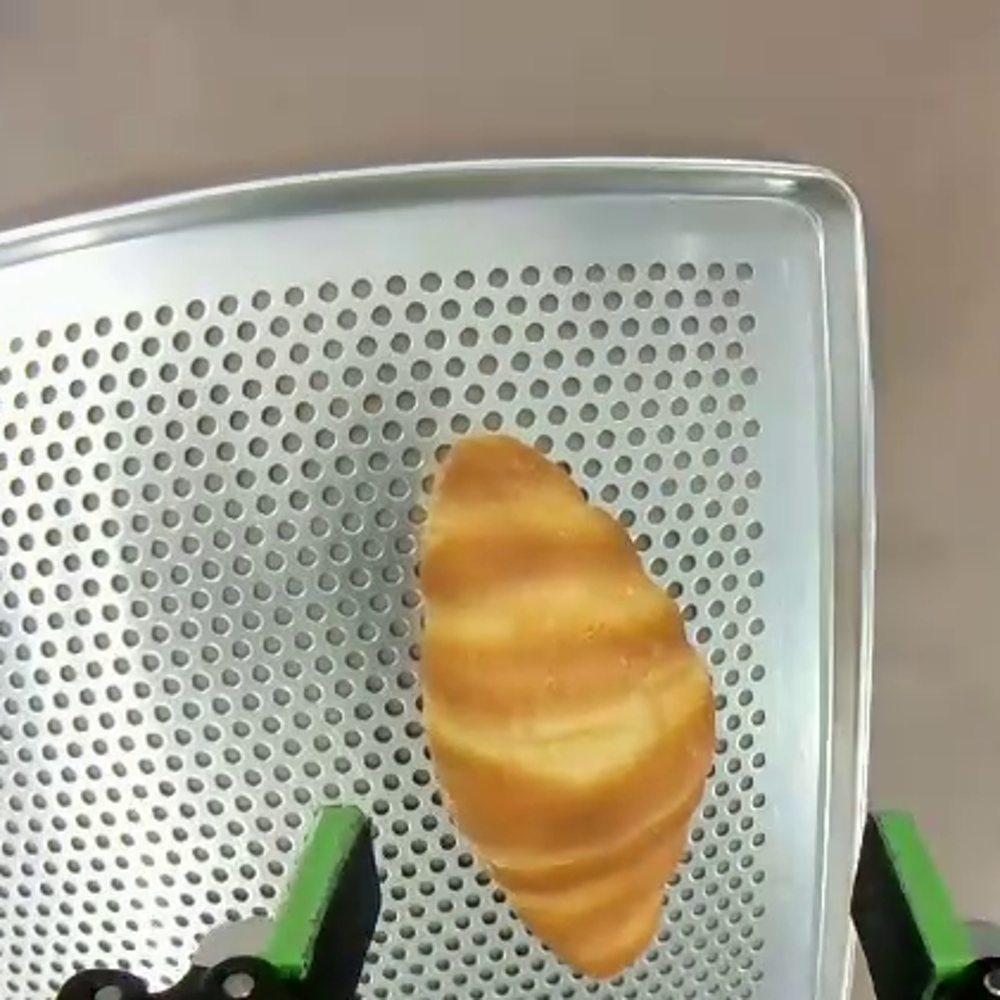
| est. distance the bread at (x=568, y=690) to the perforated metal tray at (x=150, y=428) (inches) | 4.7 |
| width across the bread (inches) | 2.6 |
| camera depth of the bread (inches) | 7.0 |
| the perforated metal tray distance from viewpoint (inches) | 7.2 |
